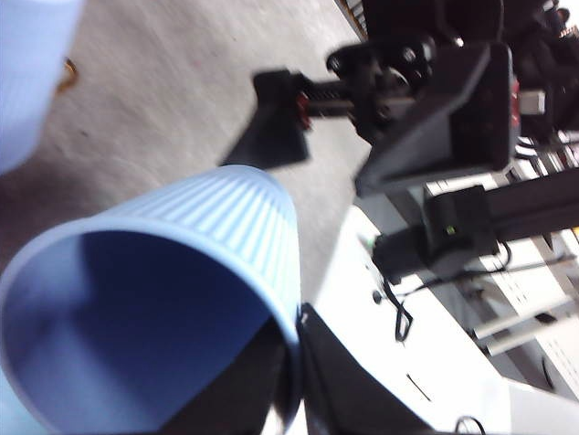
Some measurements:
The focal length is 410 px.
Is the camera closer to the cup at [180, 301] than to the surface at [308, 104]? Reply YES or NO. YES.
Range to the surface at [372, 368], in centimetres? 44.9 centimetres.
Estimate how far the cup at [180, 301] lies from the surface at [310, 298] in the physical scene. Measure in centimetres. 26.2 centimetres.
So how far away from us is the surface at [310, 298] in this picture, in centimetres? 41.8 centimetres.
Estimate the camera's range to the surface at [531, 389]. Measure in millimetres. 685 millimetres.
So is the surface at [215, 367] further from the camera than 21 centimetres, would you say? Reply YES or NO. NO.
